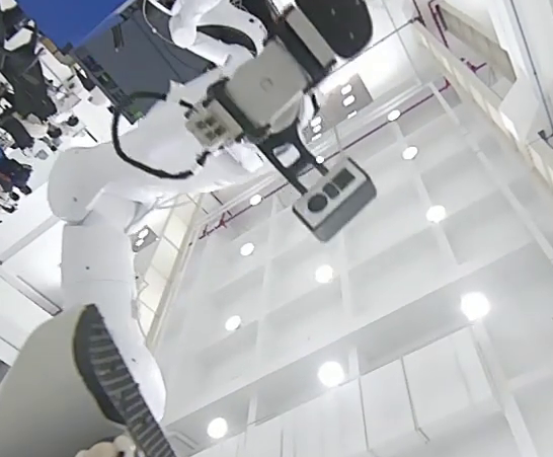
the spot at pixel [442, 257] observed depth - 7.01 metres
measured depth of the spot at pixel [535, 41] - 6.57 metres
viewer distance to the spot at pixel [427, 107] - 9.57 metres
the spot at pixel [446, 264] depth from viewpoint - 6.87 metres
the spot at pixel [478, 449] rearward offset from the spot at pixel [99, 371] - 4.92 metres
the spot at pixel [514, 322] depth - 5.93 metres
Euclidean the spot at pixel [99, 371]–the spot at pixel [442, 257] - 7.35 metres
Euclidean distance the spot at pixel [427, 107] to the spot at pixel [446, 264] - 3.95 metres
